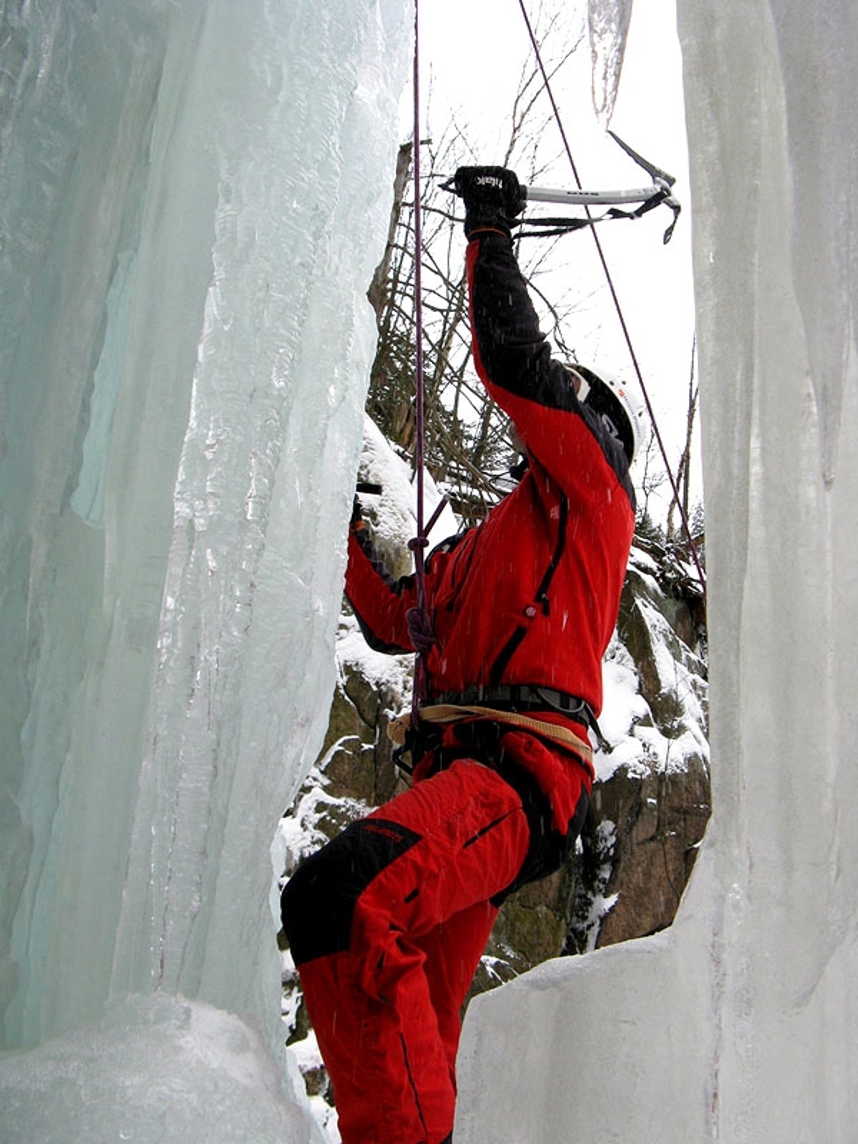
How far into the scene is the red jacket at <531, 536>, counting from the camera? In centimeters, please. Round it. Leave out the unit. 232
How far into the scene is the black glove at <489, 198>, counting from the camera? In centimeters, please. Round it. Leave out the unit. 237
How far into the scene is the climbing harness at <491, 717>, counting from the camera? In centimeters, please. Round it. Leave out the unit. 219
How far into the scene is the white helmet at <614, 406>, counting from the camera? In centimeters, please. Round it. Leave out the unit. 260
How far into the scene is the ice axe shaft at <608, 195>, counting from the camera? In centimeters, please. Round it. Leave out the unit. 262
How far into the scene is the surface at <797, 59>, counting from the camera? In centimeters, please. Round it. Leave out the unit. 158
